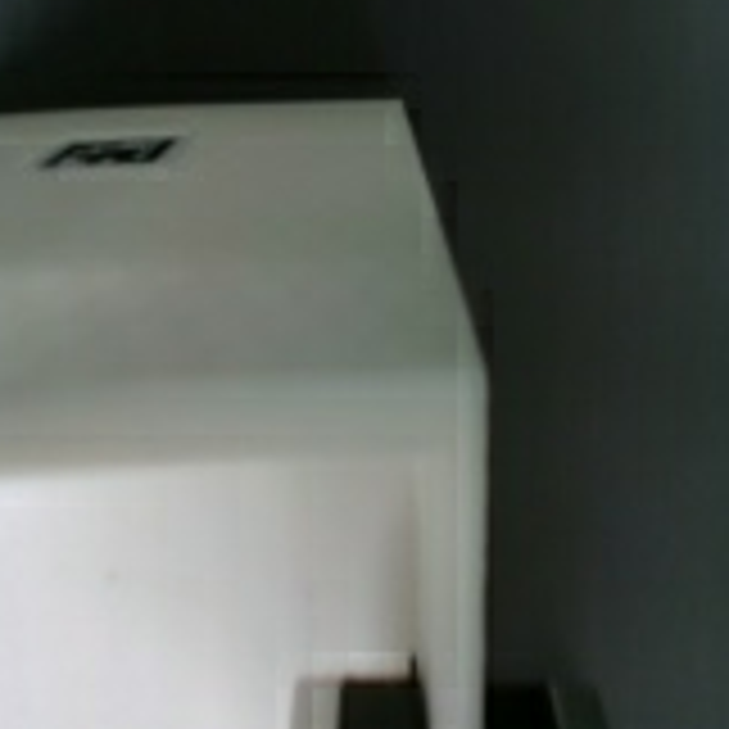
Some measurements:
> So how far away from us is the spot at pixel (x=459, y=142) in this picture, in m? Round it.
about 0.18 meters
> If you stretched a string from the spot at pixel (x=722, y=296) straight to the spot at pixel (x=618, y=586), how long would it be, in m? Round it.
about 0.05 meters
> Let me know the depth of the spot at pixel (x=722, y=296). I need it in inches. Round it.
about 7 inches
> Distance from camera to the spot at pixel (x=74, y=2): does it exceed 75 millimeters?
yes
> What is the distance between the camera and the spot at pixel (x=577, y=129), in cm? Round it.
about 18 centimeters
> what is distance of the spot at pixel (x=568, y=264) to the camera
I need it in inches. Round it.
about 7 inches
